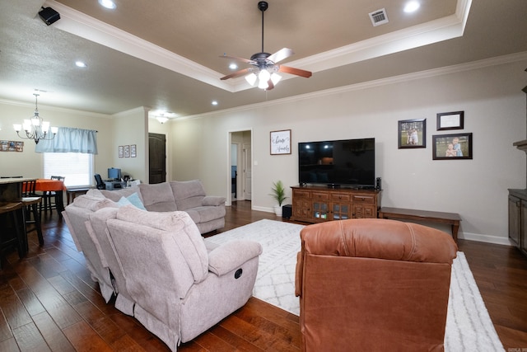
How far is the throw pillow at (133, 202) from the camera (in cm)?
303.5
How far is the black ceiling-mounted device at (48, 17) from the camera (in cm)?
255.3
